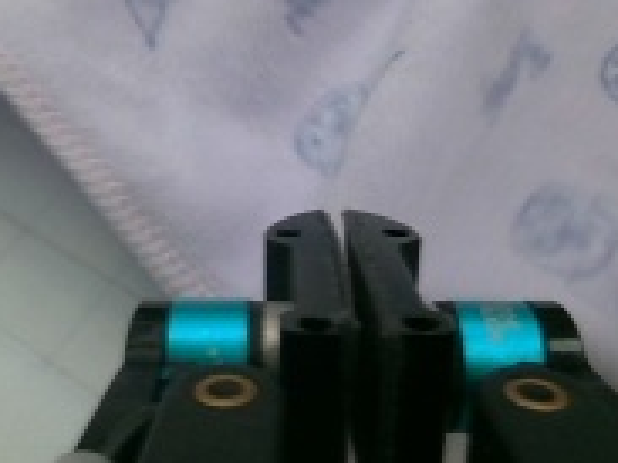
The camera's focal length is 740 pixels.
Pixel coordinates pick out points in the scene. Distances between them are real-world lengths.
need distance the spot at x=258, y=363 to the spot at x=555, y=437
3.3 centimeters.
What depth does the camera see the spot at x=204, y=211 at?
13.7 centimeters.
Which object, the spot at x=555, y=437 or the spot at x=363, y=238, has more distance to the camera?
The spot at x=363, y=238.
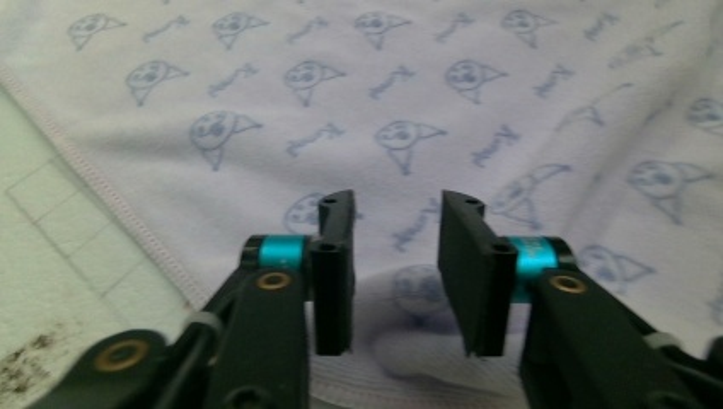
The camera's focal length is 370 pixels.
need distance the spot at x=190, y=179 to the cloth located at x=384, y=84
10.1 centimeters.
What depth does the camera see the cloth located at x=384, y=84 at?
18.4 centimeters.
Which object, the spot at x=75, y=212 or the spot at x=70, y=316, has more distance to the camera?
The spot at x=75, y=212.
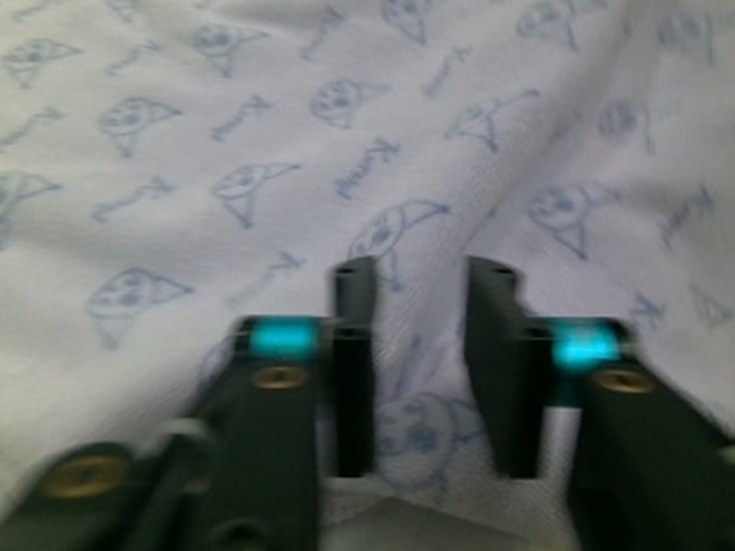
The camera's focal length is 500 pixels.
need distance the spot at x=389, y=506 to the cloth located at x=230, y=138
13.9 centimeters.
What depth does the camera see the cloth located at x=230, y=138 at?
18.3 centimeters.
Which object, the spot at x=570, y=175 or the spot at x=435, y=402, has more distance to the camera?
The spot at x=570, y=175.
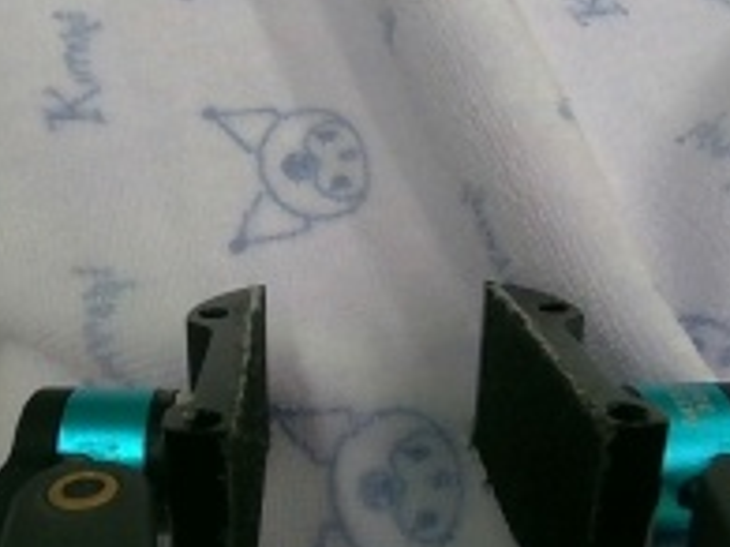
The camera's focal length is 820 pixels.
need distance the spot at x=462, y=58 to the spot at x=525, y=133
1.6 centimeters.
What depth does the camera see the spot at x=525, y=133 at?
12.6 centimeters.
